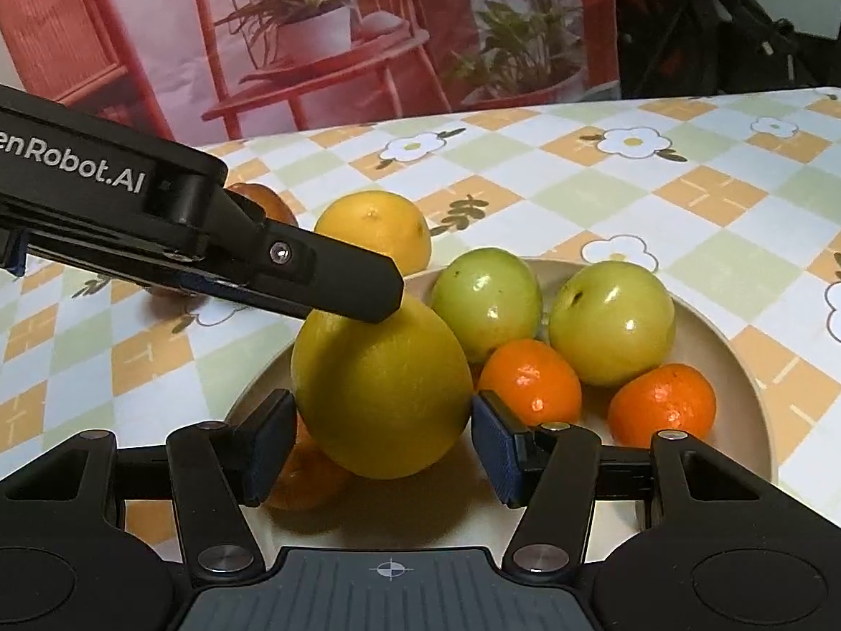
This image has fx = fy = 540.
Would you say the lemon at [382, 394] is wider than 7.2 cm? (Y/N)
N.
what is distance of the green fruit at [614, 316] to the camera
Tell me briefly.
Approximately 16.7 cm.
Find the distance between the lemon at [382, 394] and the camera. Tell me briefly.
It's 12.5 cm away.
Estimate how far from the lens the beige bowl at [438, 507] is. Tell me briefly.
The depth is 17.1 cm.
